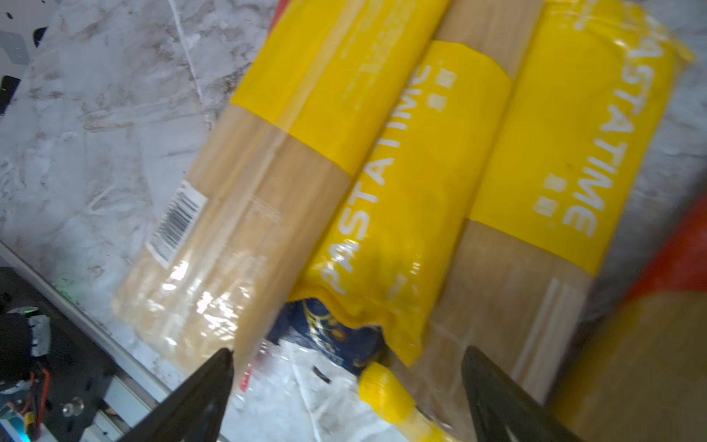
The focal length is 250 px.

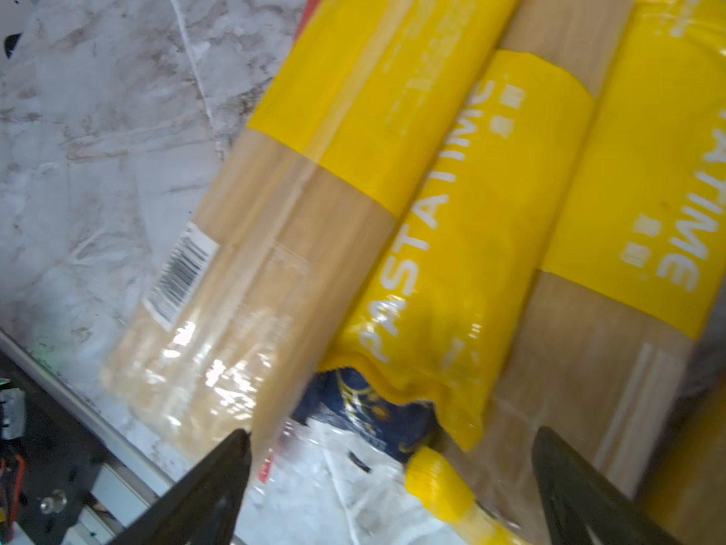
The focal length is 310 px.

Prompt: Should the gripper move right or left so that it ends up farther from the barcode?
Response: right

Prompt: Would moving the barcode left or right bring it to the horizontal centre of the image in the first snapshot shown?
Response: right

